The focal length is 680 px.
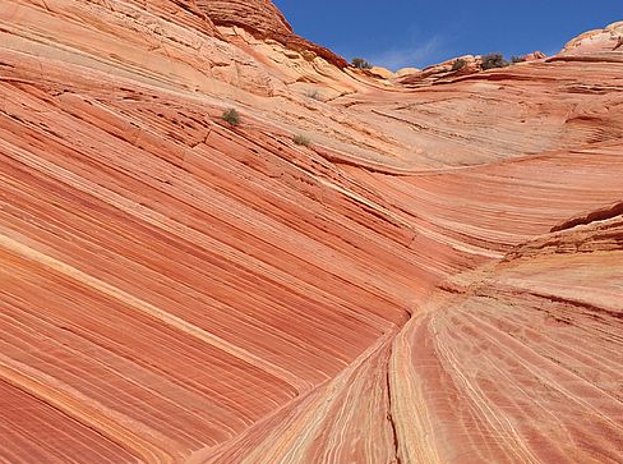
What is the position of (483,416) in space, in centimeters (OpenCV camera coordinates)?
(175, 188, 753)

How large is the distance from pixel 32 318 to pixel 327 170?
791 centimetres

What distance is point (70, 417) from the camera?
30.0 ft

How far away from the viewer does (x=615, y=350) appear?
27.4 feet

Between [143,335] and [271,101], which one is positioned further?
[271,101]

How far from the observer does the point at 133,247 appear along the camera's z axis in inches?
462

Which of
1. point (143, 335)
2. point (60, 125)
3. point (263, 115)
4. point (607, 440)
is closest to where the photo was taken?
point (607, 440)

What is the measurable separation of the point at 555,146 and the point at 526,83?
6512 millimetres

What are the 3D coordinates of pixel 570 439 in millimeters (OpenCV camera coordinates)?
(2312, 1845, 6684)

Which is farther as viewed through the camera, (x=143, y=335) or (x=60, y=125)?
(x=60, y=125)

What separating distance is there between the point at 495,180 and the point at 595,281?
803 cm

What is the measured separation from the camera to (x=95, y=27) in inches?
634

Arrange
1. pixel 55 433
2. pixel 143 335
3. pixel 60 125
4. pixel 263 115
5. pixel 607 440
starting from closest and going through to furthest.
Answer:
pixel 607 440, pixel 55 433, pixel 143 335, pixel 60 125, pixel 263 115

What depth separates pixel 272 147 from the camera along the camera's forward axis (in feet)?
50.1

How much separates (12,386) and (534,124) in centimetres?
1820

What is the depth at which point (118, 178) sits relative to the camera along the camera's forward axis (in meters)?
12.5

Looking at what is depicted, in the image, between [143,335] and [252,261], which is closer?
[143,335]

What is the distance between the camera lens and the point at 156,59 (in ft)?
54.5

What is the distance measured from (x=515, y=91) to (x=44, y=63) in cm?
1762

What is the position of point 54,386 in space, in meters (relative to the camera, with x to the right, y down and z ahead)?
(-3.56, 2.13, 9.40)

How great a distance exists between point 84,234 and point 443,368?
20.3ft

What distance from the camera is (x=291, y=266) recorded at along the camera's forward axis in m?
13.3

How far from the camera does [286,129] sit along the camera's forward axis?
16.8 metres
